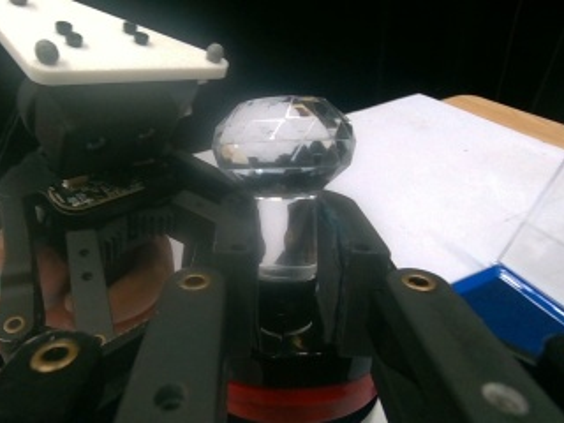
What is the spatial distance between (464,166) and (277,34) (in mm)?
777

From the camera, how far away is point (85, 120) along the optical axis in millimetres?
116

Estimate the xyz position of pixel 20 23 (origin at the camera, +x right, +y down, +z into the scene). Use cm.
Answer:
(-7.2, -5.2, 10.0)

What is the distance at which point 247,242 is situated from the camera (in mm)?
75

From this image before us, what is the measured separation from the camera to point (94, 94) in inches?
4.50

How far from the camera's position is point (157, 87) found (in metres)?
0.121

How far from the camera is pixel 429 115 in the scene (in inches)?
20.80

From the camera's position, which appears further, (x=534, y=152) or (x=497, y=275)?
(x=534, y=152)

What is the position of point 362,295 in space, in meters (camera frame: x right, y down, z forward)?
(0.016, 0.017, 0.078)

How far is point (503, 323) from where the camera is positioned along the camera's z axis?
0.240m

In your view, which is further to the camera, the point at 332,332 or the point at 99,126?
the point at 99,126

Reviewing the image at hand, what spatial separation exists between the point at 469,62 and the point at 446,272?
131.2 cm

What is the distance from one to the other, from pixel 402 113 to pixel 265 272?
50.1cm

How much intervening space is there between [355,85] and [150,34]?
1280 millimetres

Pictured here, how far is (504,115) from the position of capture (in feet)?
1.798

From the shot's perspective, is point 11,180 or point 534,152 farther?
point 534,152

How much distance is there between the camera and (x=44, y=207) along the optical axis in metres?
0.127
